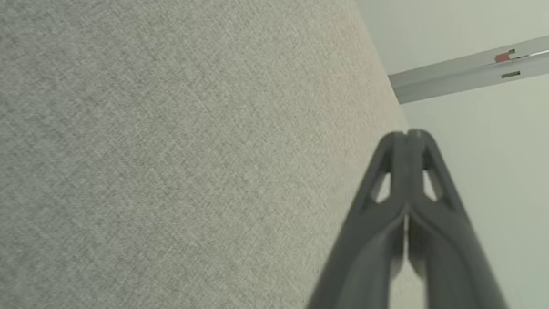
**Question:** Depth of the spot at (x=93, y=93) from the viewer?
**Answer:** roughly 19.2 centimetres

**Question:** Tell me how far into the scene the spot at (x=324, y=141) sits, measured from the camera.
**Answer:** roughly 32.2 centimetres

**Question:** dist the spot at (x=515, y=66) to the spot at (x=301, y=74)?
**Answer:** roughly 57.3 centimetres

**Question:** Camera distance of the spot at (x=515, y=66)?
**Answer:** roughly 70.6 centimetres

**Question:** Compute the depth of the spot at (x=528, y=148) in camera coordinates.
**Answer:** roughly 79.5 centimetres

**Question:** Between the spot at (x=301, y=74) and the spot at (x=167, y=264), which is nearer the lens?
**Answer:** the spot at (x=167, y=264)

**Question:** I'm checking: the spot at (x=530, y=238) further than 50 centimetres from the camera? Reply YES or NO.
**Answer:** YES

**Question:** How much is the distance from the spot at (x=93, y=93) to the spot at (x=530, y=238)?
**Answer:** roughly 101.0 centimetres

